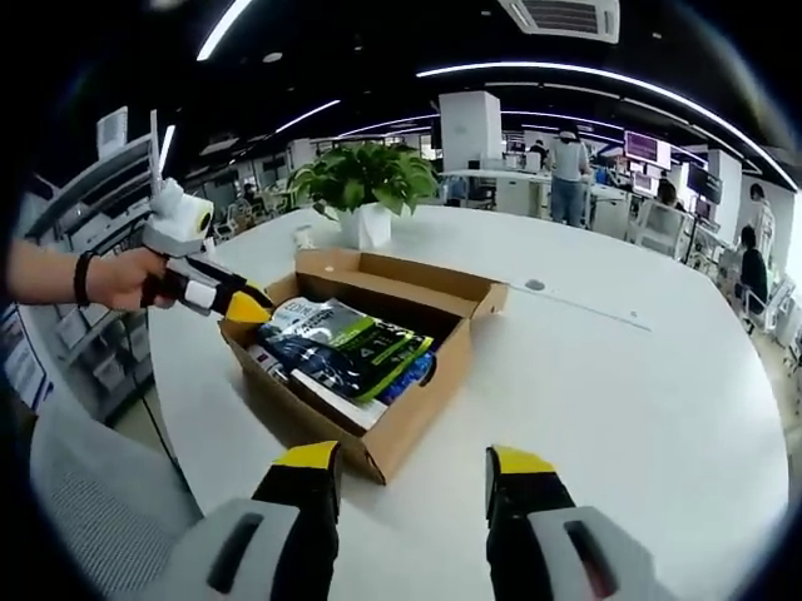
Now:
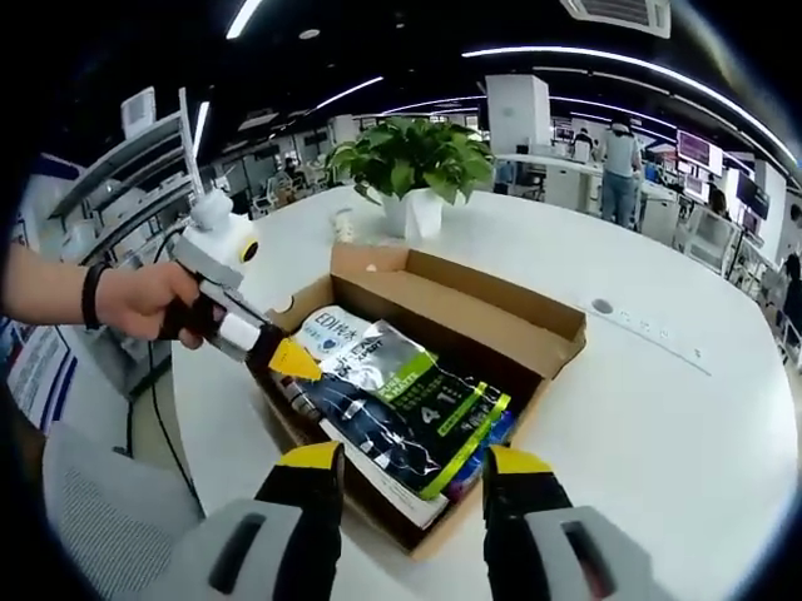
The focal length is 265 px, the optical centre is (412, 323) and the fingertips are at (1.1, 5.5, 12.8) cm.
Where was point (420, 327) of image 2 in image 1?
[364, 301]
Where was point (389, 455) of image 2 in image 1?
[334, 378]
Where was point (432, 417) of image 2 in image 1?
[369, 353]
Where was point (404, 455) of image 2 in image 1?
[345, 377]
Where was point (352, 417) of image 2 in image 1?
[308, 358]
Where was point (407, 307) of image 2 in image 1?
[355, 285]
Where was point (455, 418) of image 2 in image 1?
[386, 354]
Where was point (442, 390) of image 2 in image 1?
[378, 338]
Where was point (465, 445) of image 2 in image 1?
[394, 370]
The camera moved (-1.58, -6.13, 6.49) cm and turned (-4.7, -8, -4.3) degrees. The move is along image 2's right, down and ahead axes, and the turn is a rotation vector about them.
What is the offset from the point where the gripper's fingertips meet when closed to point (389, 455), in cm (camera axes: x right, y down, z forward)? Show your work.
Same point in image 1: (334, 378)
Lens distortion: too large to triangulate
Depth ~ 16.6 cm
Right of the camera ~ -1.6 cm
Down from the camera ~ 9.1 cm
From the fingertips = (right, down, depth) - fingertips = (-1.6, 9.1, 16.6) - (1.1, 5.5, 12.8) = (-2.7, 3.6, 3.8) cm
Between the fingers? no
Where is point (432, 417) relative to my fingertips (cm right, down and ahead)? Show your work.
Same point in image 1: (369, 353)
Lens distortion: small
Without the rotation = (369, 353) rotated by (4.7, 8, 4.3) degrees = (405, 329)
Shift in y = 329 - 417 = -88 px
Pixels from centre = 329 - 323 = 6 px
Depth = (focal length * move down - pixels from centre * move ahead) / shift = (265 * (-6.13) - 6 * 6.49) / (-88) = (-1624.45 - 38.94) / (-88) = -1663.39 / (-88) = 18.9 cm
Right of the camera ~ 1.5 cm
Down from the camera ~ 7.1 cm
From the fingertips = (right, down, depth) - fingertips = (1.5, 7.1, 18.9) - (1.1, 5.5, 12.8) = (0.4, 1.6, 6.1) cm
Between the fingers? no
